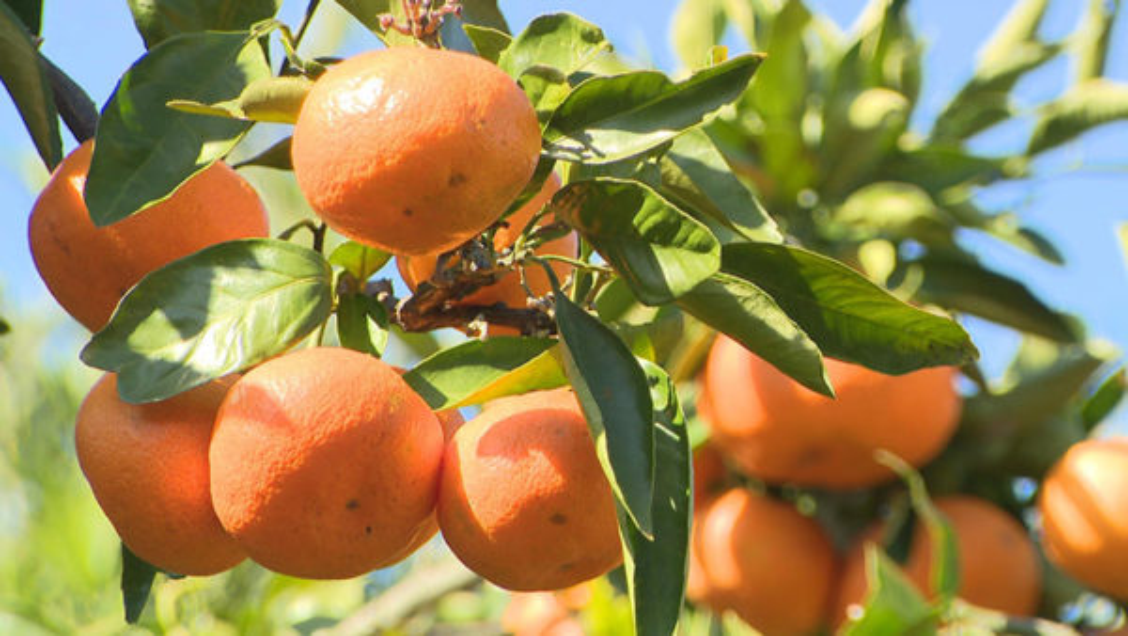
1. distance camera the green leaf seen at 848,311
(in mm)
685
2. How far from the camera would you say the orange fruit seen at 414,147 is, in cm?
63.5
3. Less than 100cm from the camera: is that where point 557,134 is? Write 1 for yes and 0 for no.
1
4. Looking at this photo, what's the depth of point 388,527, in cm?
66.9
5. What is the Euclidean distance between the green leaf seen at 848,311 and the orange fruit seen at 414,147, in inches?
5.5
